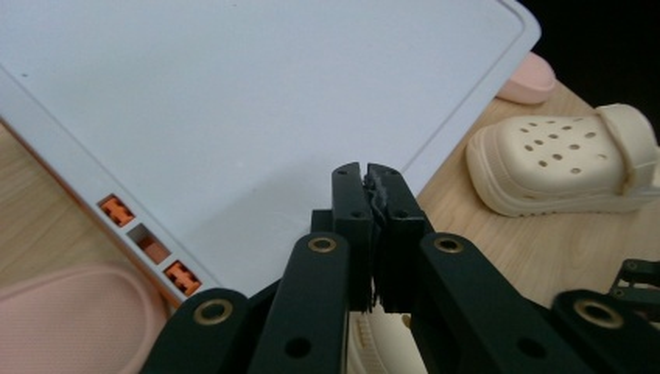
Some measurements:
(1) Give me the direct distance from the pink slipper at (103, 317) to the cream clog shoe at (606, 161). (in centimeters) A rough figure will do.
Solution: approx. 44cm
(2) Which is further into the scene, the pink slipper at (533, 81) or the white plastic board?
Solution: the pink slipper
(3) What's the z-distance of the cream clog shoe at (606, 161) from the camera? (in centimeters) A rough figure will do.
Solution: approx. 32cm
